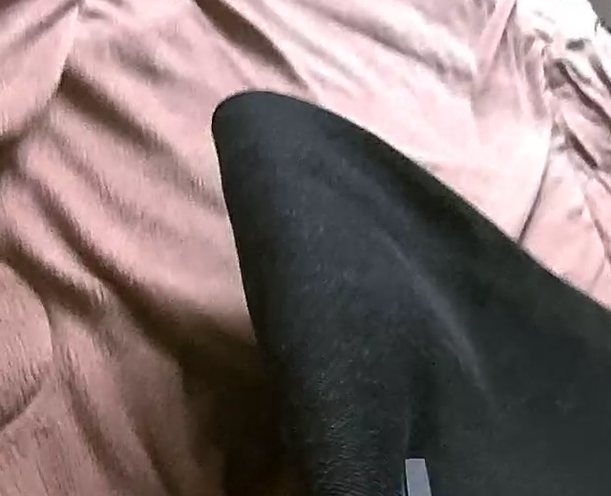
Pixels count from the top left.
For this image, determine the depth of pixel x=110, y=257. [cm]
approx. 17.2 cm

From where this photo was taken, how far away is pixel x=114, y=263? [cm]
approx. 17.1 cm

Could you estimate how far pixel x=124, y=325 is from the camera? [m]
approx. 0.164 m

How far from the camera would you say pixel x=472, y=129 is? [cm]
approx. 36.6 cm

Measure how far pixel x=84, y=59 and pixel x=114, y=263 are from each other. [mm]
approx. 87 mm

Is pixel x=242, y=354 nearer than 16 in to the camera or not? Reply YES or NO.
YES

